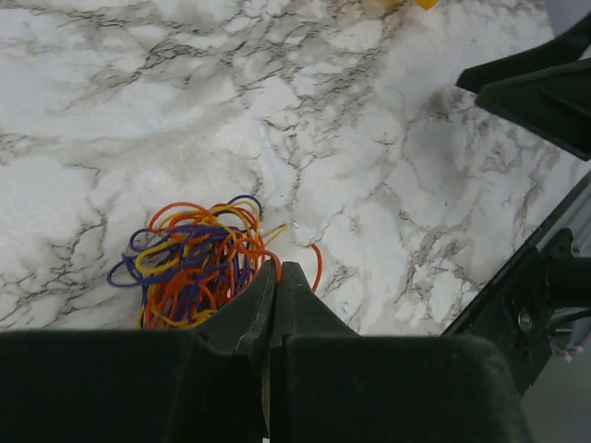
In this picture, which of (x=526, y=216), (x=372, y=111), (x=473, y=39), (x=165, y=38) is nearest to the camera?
(x=165, y=38)

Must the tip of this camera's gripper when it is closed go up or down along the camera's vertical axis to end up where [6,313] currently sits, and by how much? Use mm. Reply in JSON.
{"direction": "down", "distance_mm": 24}

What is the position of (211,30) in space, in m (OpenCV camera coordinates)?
(-0.061, -0.136, 0.250)

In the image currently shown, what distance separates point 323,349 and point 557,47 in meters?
0.366

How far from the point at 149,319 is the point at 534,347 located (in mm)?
451

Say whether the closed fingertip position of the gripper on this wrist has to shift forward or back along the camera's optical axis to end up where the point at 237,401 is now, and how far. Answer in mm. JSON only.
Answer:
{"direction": "back", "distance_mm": 93}

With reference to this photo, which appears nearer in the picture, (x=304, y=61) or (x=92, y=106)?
(x=92, y=106)

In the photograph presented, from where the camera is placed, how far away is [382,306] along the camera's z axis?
31.2 cm

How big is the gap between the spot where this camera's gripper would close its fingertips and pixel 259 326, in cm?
6.8

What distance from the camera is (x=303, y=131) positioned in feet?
0.933

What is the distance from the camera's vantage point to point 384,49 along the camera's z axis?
34.8 centimetres

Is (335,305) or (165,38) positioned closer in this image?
(165,38)

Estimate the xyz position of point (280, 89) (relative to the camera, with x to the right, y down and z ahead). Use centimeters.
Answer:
(-1.4, -10.5, 27.7)

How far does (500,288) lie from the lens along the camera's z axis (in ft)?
1.362

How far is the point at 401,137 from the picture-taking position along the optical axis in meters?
0.348

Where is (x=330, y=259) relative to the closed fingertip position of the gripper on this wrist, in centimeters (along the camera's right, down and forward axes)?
(3.2, 0.8, 13.7)

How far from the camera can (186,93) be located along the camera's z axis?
236 mm

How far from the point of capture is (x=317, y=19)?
0.305 m

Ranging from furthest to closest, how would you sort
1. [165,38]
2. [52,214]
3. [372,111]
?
[372,111] → [165,38] → [52,214]

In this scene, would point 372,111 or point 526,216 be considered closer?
point 372,111

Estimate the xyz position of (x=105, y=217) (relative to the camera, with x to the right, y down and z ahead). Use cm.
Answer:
(-10.9, -0.5, 20.3)

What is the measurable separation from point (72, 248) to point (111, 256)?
0.019 metres

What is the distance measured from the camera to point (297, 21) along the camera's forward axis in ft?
0.959

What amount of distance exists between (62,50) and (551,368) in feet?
1.945

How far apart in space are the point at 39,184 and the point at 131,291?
0.074 m

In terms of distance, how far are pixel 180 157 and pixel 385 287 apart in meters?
0.200

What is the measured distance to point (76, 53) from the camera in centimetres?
20.3
